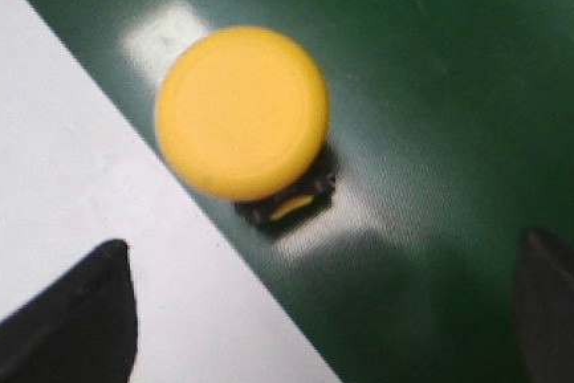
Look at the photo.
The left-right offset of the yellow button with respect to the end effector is 0.021 meters left.
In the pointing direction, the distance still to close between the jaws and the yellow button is 0.040 meters.
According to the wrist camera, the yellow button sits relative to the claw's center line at 0.017 meters up.
